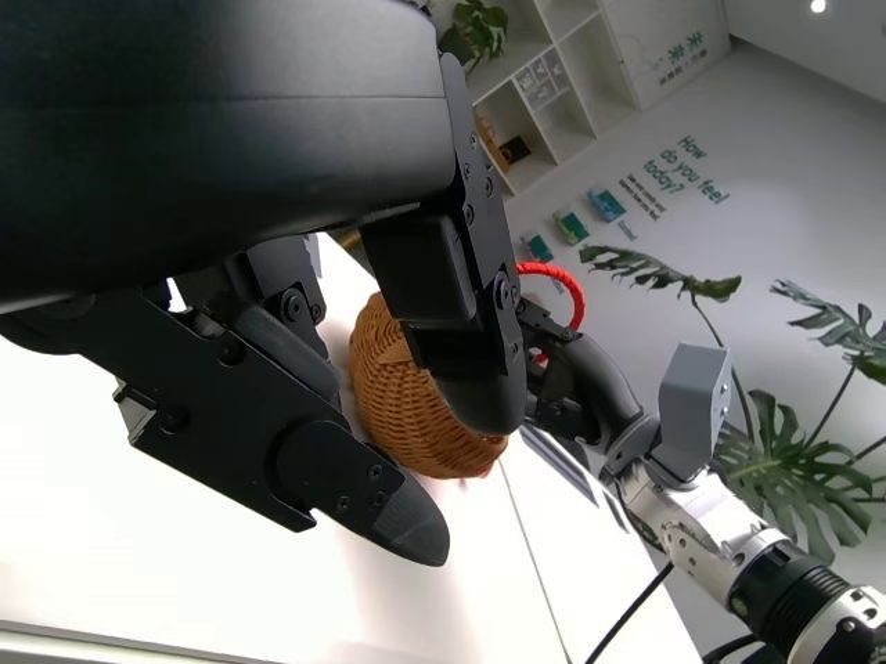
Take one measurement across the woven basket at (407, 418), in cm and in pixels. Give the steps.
Real span ≈ 15.1 cm
Edges: (351, 338), (472, 476)
Span in pixels = √((472 − 351)² + (476 − 338)²) = 184 px
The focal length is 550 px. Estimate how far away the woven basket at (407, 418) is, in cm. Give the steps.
Distance = focal length × real span / span in pixels = 550 × 15.1 / 184 = 45.1 cm
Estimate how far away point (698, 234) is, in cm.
284.1
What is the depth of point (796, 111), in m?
2.891
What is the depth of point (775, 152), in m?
2.837
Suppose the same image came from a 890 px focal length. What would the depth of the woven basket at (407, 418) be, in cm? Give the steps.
Distance = focal length × real span / span in pixels = 890 × 15.1 / 184 = 73.0 cm
